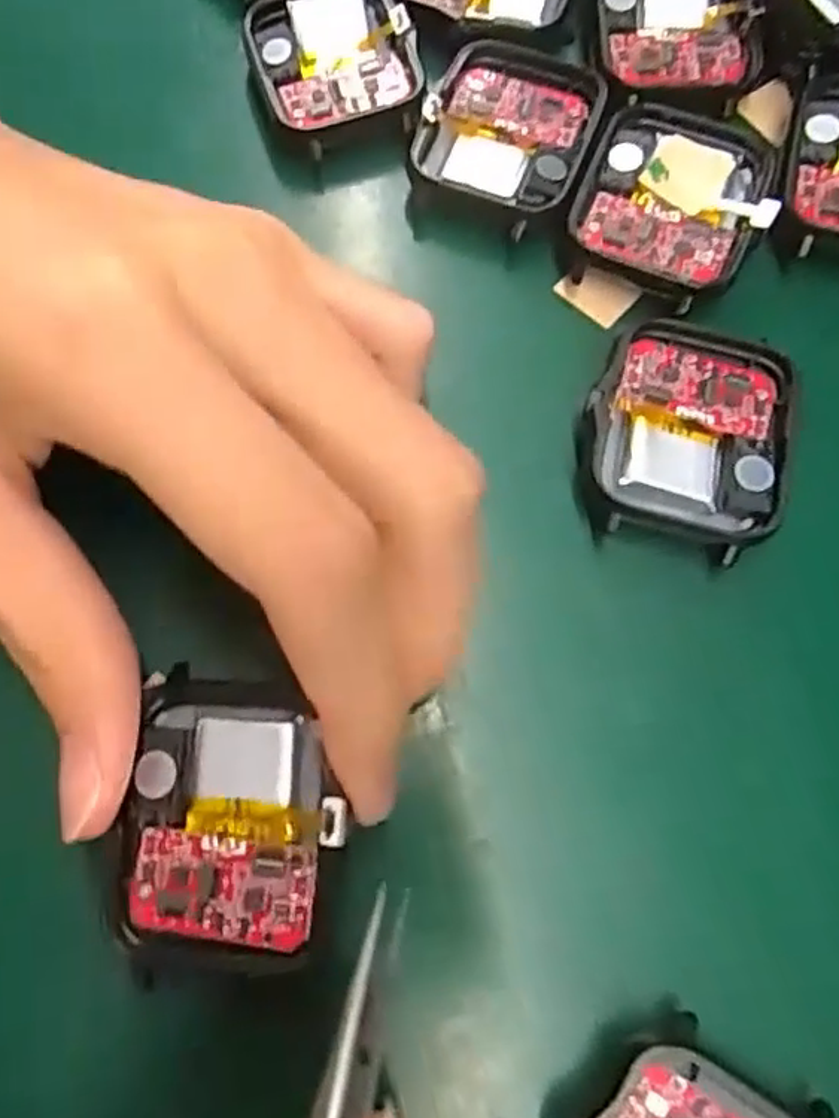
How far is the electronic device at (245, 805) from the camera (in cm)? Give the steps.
Edge pixels: (232, 678), (232, 972)
Real span ≈ 4.8 cm
Span in pixels = 972 - 678 = 294 px
Focal length ≈ 860 px
Depth = focal length × real span / span in pixels = 860 × 4.8 / 294 = 14.0 cm
